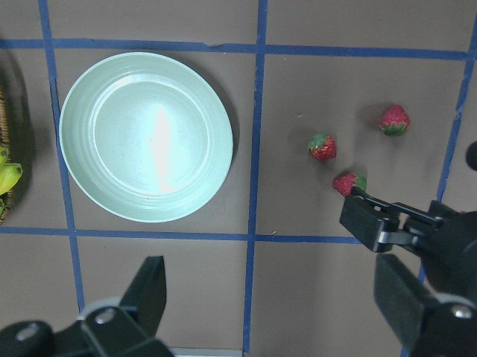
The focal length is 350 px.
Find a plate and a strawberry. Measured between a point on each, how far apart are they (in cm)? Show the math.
Plate: pixel (146, 143), depth ≈ 42.1 cm
Strawberry: pixel (322, 145), depth ≈ 40.1 cm
Offset across the image ≈ 20.8 cm
Depth offset = 42.1 − 40.1 = 2.0 cm
Distance = √(offset across the image² + depth offset²) = √(20.8² + 2.0²) = 20.9 cm
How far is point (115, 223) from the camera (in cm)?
46.0
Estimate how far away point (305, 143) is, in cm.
42.6
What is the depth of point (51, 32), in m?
0.387
